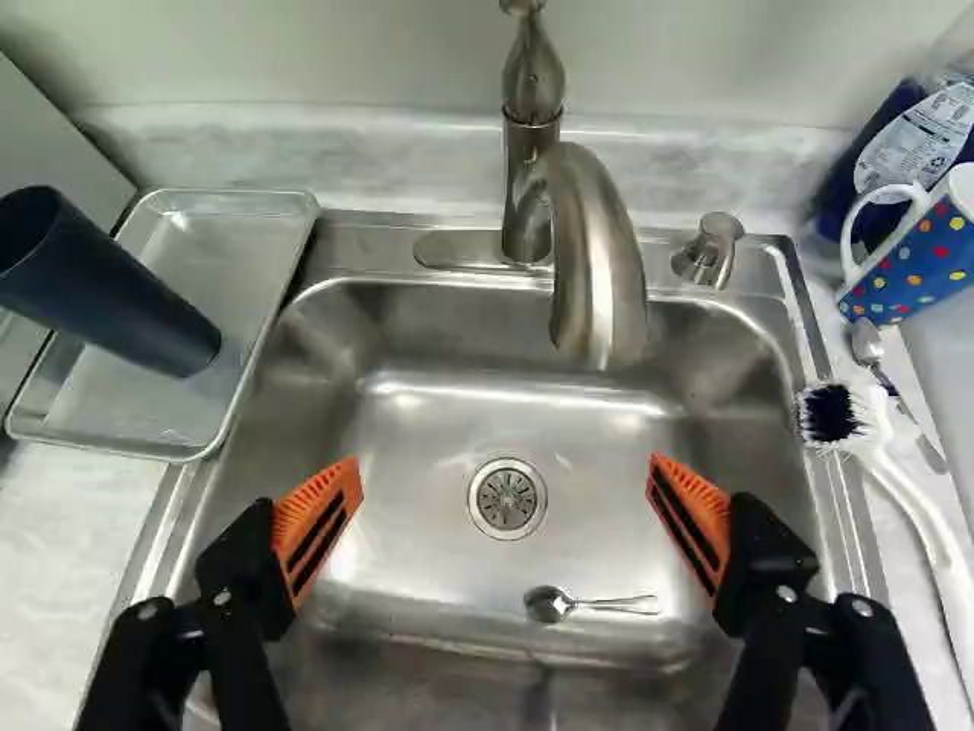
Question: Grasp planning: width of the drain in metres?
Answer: 0.114

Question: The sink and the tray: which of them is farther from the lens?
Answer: sink

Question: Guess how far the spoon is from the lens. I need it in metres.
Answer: 0.467

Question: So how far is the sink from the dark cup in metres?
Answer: 0.364

